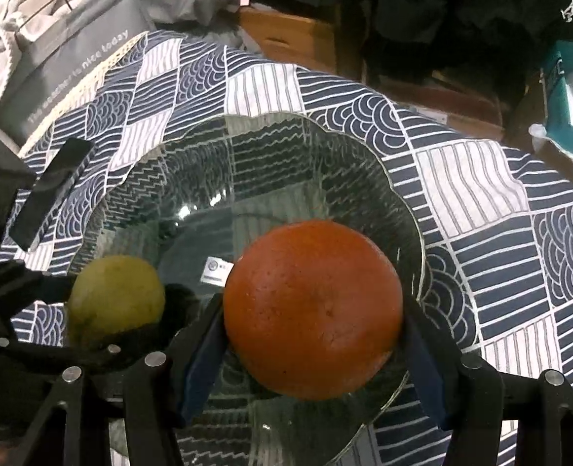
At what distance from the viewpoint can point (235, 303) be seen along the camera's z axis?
0.098 m

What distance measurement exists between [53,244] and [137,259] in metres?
0.178

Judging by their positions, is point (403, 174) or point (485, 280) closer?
point (485, 280)

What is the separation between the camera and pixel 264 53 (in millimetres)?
788

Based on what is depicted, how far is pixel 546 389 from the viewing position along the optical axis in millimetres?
50

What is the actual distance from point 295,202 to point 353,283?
0.471 ft

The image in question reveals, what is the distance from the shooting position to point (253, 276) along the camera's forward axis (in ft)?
0.319

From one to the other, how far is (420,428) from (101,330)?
0.192 m

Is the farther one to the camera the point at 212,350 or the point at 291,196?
the point at 291,196

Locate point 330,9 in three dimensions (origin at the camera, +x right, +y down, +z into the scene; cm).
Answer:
(9.1, -51.6, 56.0)

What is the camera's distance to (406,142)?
0.683ft

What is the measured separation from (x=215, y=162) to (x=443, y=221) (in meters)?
0.193

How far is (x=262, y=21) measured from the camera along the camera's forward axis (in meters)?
0.691

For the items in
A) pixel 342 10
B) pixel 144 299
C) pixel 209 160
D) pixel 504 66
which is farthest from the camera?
pixel 342 10

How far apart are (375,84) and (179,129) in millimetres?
581

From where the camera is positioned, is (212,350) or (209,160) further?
(209,160)

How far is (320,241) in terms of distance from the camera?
0.098 m

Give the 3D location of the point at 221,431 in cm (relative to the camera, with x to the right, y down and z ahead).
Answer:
(-4.5, 12.9, 16.6)

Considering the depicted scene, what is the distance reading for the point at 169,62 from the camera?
1.115 ft

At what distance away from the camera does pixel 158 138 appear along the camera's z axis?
0.945ft

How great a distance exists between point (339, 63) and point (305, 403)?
2.423 ft

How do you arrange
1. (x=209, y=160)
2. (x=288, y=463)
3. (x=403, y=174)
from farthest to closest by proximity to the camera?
(x=209, y=160) > (x=403, y=174) > (x=288, y=463)

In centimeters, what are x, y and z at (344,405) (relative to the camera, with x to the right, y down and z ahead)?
(3.1, 9.7, 14.9)
